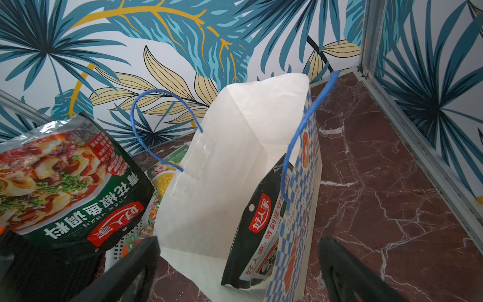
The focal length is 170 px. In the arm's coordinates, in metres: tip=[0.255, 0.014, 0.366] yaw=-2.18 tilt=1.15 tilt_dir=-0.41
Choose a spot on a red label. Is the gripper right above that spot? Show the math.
Red label: at (262, 214)
Going straight down, the gripper lands at: (283, 265)
Error right in the picture: about -0.019 m
Error up in the picture: about 0.052 m
Picture right, in the arm's axes = (cos(yaw), sin(yaw)) = (cos(-2.18), sin(-2.18)) = (-0.572, -0.820)
Picture up, in the arm's axes = (-sin(yaw), cos(yaw)) = (0.820, -0.572)
Move = error right * picture right + error up * picture up = -0.019 * (-0.572, -0.820) + 0.052 * (0.820, -0.572) = (0.054, -0.014) m
Goal = tip + move = (0.255, 0.014) + (0.054, -0.014) = (0.309, 0.000) m
Length of the move = sqrt(0.054^2 + (-0.014)^2) = 0.056 m
Lined up (within 0.02 m)? 0.056 >= 0.02, so no
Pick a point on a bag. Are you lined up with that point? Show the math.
Bag: at (255, 115)
Going straight down, the gripper lands at: (283, 265)
Error right in the picture: about -0.028 m
Error up in the picture: about 0.262 m
Picture right, in the arm's axes = (cos(yaw), sin(yaw)) = (cos(-2.18), sin(-2.18)) = (-0.572, -0.820)
Picture up, in the arm's axes = (-sin(yaw), cos(yaw)) = (0.820, -0.572)
Move = error right * picture right + error up * picture up = -0.028 * (-0.572, -0.820) + 0.262 * (0.820, -0.572) = (0.231, -0.127) m
Goal = tip + move = (0.255, 0.014) + (0.231, -0.127) = (0.486, -0.113) m
Length of the move = sqrt(0.231^2 + (-0.127)^2) = 0.264 m
Lined up (within 0.02 m)? 0.264 >= 0.02, so no
